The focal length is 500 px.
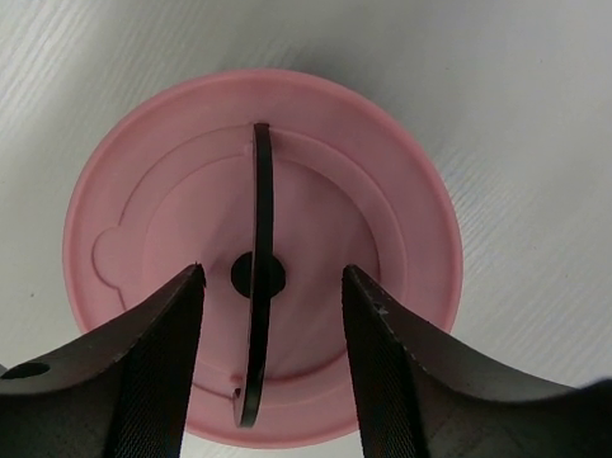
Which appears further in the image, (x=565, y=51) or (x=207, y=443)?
(x=207, y=443)

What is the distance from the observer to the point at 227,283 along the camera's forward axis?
158mm

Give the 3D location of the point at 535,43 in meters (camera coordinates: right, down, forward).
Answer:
(0.092, -0.075, 0.200)

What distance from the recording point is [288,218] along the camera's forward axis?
14.8 cm

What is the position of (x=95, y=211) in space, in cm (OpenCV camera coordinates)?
(-6.3, -0.5, 14.6)

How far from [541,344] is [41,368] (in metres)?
0.22

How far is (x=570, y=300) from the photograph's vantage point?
0.23 m

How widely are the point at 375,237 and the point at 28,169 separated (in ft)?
0.54

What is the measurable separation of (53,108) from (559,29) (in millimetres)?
214

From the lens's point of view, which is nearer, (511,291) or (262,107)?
(262,107)

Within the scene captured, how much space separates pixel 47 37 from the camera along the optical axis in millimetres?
203

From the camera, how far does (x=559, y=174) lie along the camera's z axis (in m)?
0.21

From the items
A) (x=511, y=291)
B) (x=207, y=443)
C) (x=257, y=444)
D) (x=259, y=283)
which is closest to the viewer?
(x=259, y=283)

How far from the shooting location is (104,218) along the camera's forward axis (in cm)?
14.8

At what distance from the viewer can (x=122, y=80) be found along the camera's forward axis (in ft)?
0.68

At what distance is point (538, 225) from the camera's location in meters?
0.22

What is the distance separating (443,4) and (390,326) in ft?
0.50

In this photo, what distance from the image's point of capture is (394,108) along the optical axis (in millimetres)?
208

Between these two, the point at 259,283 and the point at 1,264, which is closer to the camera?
the point at 259,283

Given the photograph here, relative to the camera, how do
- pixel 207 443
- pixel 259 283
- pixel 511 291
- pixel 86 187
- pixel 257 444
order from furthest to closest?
pixel 207 443 > pixel 511 291 > pixel 257 444 > pixel 86 187 > pixel 259 283

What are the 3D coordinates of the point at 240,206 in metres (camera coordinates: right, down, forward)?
(-0.020, -0.007, 0.152)

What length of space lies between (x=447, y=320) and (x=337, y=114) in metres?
0.07

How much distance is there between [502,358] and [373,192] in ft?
0.46
